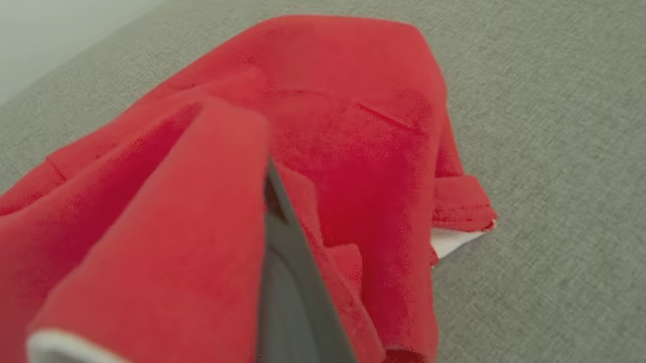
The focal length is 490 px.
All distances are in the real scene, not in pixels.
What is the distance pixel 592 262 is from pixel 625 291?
0.014 m

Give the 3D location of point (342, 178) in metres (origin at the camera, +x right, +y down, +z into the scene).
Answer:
(0.007, -0.002, 0.196)

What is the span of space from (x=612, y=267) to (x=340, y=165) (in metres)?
0.107

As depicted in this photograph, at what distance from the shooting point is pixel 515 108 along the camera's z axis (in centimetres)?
26.4

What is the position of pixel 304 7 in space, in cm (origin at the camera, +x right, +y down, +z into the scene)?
(-1.3, -12.1, 34.5)

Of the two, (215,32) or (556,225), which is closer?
(556,225)

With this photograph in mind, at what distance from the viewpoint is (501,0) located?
1.052ft

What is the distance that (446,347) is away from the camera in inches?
7.66

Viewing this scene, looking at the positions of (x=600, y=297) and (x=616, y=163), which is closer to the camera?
(x=600, y=297)

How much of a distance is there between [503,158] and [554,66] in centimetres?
6.8

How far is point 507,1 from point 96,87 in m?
0.272

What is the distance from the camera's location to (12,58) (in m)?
0.560

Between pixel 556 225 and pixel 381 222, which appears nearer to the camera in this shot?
pixel 381 222

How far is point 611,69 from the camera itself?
0.274 m

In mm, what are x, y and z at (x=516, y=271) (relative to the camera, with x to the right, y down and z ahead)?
(73, 34, 211)

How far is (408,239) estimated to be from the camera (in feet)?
0.613

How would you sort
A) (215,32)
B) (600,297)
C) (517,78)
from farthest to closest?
(215,32), (517,78), (600,297)

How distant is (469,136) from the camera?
255mm

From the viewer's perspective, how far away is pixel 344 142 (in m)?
0.198

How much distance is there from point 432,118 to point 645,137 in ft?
0.349

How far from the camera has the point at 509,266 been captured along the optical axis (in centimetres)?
21.2

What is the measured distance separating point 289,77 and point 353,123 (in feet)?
0.110

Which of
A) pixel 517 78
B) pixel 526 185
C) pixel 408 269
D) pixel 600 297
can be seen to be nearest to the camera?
pixel 408 269
